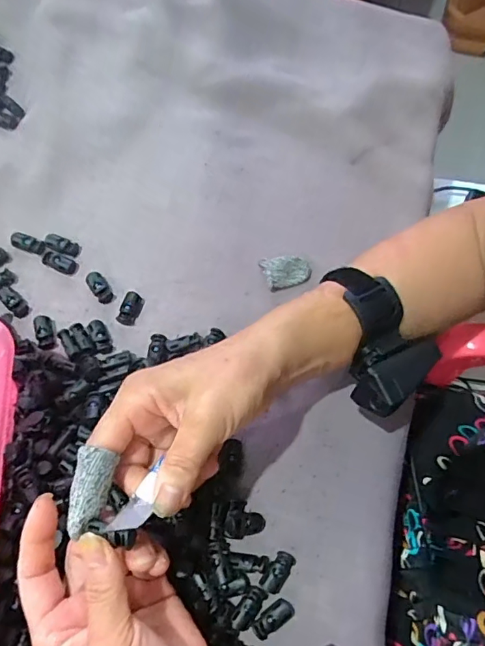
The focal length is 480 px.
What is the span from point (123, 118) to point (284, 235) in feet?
0.659

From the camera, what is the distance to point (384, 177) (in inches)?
18.59

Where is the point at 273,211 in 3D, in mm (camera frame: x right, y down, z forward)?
(29, -102, 466)

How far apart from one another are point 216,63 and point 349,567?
0.503m

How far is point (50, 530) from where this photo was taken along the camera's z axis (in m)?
0.269

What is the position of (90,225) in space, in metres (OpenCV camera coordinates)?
(-0.138, -0.087, 0.458)

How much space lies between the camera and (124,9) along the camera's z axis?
1.828ft

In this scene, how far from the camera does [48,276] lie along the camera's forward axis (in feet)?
1.424

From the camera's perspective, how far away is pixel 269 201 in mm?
470

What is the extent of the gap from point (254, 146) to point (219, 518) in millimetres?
351

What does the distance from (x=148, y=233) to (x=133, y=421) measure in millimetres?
228

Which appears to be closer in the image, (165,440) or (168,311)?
(165,440)

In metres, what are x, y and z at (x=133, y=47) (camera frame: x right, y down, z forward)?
(-0.111, -0.280, 0.531)

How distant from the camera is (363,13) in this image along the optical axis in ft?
1.837

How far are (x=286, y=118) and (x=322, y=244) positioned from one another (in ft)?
0.452

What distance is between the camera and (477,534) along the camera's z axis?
12.54 inches

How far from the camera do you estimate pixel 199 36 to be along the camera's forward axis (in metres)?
0.547

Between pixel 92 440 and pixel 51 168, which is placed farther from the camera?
pixel 51 168

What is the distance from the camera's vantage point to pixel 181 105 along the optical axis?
514 mm

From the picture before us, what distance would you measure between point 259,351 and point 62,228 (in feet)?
0.843

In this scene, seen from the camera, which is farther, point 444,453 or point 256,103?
point 256,103

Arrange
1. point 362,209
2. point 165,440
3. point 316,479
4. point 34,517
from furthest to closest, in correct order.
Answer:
point 362,209 > point 316,479 > point 165,440 > point 34,517

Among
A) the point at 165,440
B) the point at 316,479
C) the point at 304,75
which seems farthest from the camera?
the point at 304,75
